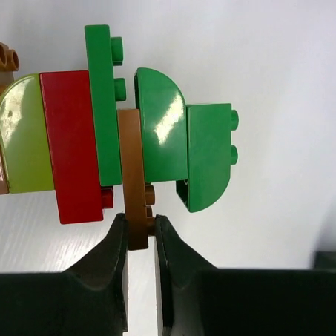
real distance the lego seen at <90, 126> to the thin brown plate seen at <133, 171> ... 2.5 centimeters.
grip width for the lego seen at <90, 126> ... 1.8 centimeters.
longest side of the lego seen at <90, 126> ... 6.2 centimeters.
